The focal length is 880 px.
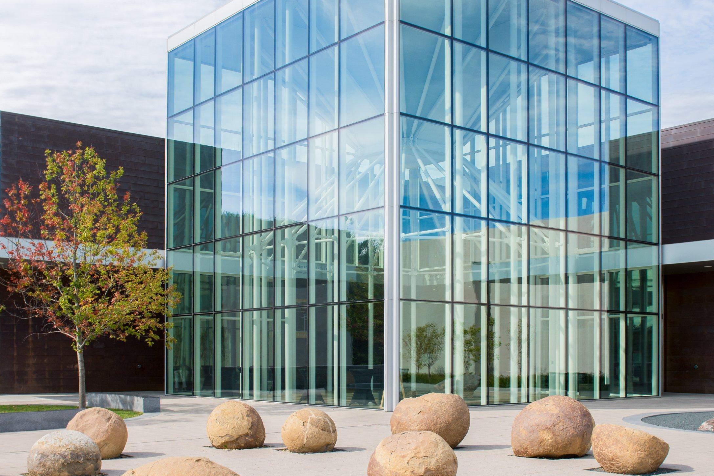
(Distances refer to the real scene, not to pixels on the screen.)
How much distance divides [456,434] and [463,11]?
48.7 ft

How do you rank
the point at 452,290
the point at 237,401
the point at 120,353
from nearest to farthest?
the point at 237,401
the point at 452,290
the point at 120,353

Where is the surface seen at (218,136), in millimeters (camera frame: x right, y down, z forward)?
(-4829, -3522, 30925)

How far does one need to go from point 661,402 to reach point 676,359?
791cm

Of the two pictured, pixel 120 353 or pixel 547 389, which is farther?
pixel 120 353

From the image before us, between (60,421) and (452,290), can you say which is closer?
(60,421)

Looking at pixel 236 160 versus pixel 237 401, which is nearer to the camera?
pixel 237 401

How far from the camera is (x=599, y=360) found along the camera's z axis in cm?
2867

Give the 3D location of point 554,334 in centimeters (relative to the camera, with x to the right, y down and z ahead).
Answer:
(618, 303, 2726)

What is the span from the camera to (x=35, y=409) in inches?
911

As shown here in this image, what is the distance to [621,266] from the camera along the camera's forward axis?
2977 centimetres

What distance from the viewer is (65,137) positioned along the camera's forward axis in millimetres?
34615

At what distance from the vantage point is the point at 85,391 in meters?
30.5

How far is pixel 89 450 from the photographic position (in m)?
12.6

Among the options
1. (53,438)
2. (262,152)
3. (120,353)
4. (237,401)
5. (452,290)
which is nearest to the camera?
(53,438)

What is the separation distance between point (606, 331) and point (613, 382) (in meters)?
1.81

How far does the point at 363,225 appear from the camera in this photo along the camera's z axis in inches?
962

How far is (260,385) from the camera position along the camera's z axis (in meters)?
28.4

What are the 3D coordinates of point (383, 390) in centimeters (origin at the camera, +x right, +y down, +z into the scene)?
(71, 414, 2366)

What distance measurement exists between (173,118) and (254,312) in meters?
8.93

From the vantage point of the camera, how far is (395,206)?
928 inches

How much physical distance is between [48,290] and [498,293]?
1488cm

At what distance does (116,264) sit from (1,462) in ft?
40.5
